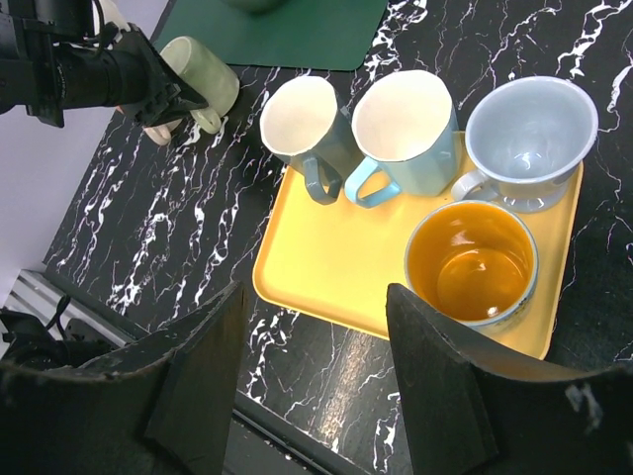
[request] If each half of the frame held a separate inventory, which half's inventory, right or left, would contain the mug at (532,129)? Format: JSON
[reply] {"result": "right"}
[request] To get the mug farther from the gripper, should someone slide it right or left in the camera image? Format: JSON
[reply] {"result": "right"}
